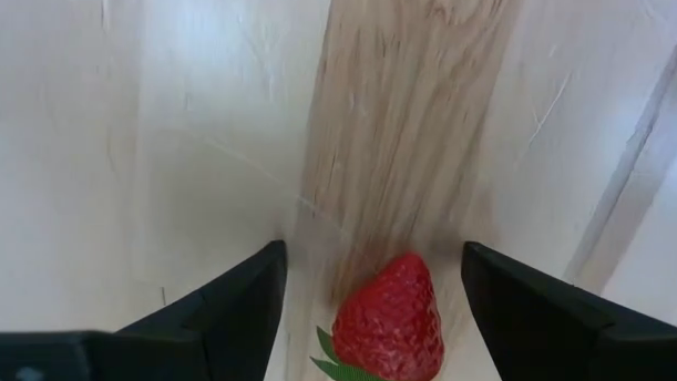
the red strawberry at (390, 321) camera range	10.0 cm
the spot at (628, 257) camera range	11.1 cm
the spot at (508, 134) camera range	9.4 cm
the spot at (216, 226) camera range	10.1 cm
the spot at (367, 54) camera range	8.5 cm
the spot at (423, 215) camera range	10.2 cm
